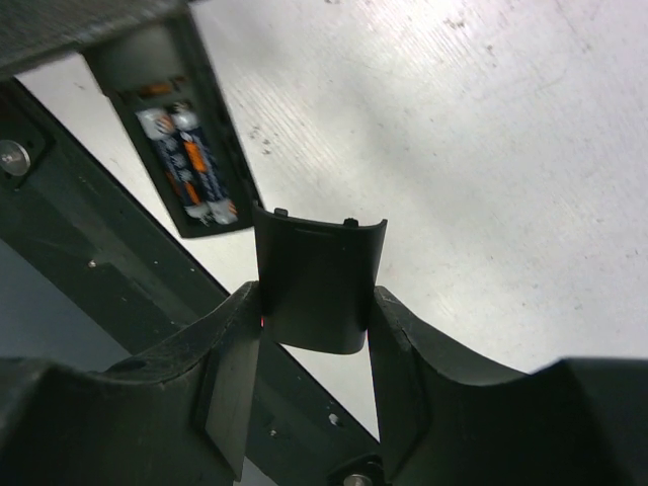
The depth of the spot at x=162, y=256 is 13.8 inches.
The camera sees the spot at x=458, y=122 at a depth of 10.6 inches.
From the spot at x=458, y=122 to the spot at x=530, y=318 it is 6.6 inches.
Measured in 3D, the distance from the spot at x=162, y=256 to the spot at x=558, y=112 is 12.8 inches.
